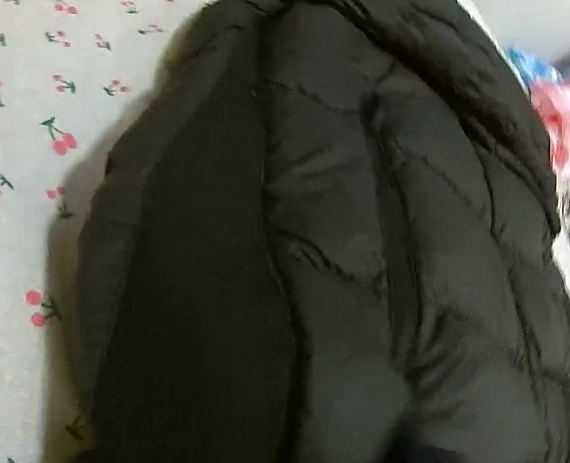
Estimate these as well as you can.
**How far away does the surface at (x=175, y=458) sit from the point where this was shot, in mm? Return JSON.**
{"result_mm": 72}

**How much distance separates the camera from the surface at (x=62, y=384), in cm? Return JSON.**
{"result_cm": 8.6}

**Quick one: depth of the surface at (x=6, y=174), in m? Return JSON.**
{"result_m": 0.100}

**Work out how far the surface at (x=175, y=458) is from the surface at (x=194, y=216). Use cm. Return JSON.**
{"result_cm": 6.3}

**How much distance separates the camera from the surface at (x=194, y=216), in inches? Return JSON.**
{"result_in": 4.2}

